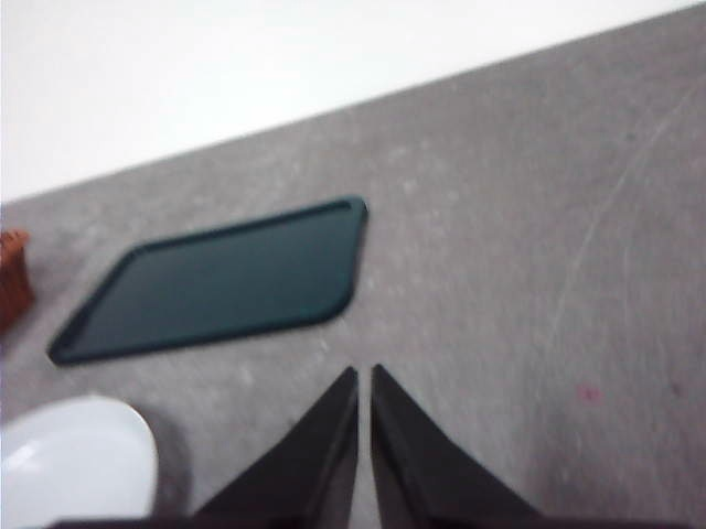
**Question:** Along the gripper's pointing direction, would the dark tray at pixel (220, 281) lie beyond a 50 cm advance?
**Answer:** No

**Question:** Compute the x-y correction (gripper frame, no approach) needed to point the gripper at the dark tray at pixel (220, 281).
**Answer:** To line the gripper up with the dark tray at pixel (220, 281) in its own frame, it should move 0.122 m left and 0.097 m down.

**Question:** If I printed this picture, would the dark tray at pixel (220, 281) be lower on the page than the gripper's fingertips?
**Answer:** No.

